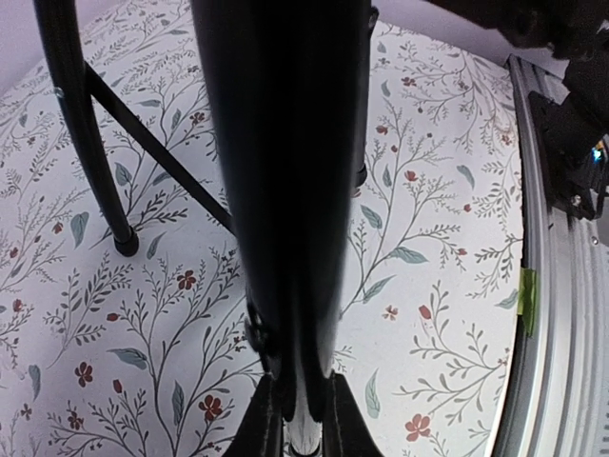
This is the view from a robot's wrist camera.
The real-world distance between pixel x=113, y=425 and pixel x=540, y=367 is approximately 31.1 cm.
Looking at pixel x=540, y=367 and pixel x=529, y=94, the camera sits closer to pixel x=540, y=367.
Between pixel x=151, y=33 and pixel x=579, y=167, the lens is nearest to pixel x=579, y=167.
